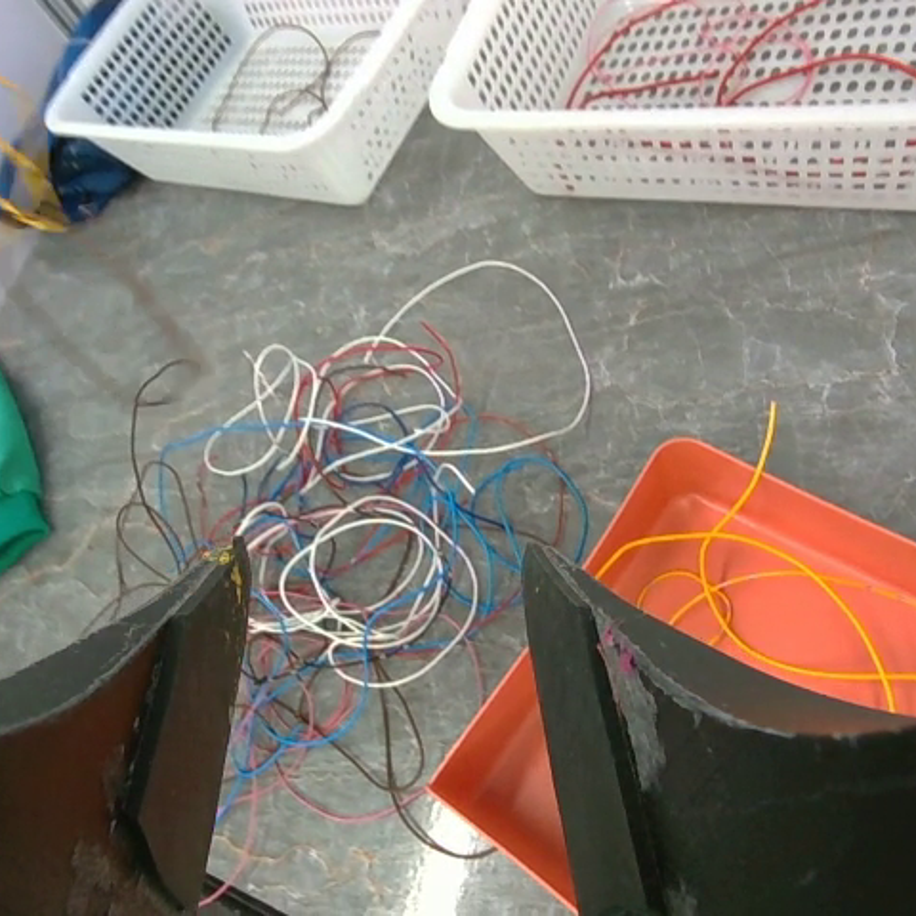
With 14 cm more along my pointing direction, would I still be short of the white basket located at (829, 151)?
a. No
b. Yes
b
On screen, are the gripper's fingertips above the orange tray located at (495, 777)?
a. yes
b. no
a
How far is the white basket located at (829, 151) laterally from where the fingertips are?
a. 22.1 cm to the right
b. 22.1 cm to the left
a
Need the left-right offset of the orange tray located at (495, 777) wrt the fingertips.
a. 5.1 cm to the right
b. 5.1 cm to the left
a
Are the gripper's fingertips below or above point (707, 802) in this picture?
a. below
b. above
b
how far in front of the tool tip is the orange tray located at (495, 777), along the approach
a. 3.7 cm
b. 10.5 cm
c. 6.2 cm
a
